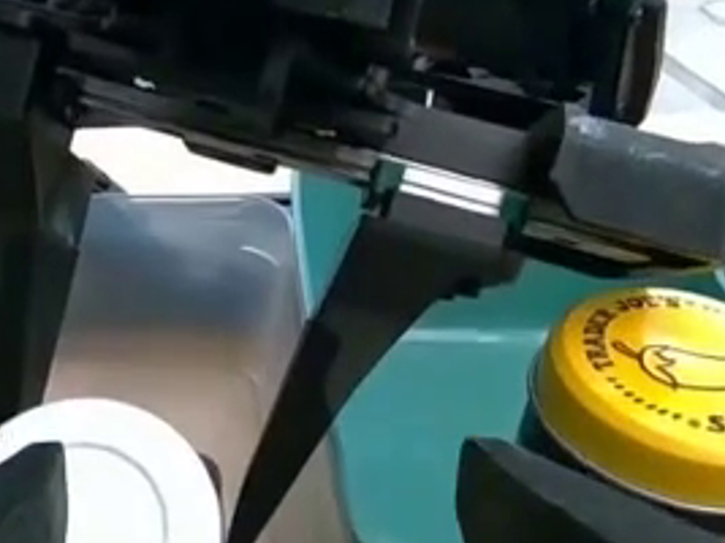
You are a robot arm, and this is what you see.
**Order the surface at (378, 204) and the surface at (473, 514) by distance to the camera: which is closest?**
The surface at (473, 514).

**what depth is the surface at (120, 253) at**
Roughly 31.7 cm.

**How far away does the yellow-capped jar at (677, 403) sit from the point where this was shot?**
Roughly 16.3 cm.

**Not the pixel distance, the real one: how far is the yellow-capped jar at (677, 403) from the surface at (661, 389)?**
Roughly 0.4 cm.

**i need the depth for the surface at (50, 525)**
Roughly 8.9 cm.

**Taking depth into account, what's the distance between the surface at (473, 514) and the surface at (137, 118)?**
Roughly 10.4 cm.

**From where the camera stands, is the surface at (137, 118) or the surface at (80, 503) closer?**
The surface at (80, 503).

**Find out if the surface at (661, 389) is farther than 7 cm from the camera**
Yes.

